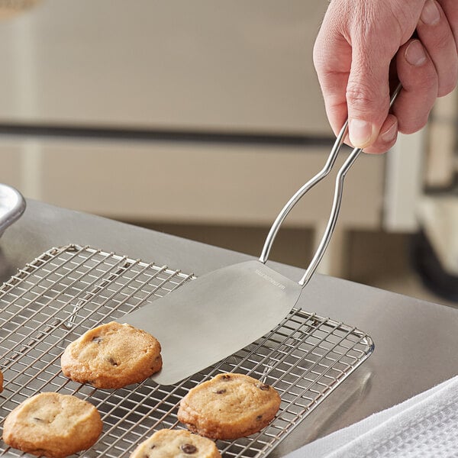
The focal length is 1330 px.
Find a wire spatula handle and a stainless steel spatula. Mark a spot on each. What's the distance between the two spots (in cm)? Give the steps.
Wire spatula handle: pixel (334, 202), depth ≈ 77.3 cm
Stainless steel spatula: pixel (232, 296), depth ≈ 76.4 cm
Offset in the image plane ≈ 8.0 cm
Depth offset = 77.3 - 76.4 = 0.9 cm
Distance = √(offset in the image plane² + depth offset²) = √(8.0² + 0.9²) = 8.1 cm
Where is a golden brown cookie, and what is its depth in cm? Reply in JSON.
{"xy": [229, 407], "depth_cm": 68.4}
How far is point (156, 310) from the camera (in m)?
0.757
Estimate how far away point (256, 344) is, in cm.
75.0
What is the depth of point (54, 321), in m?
0.769
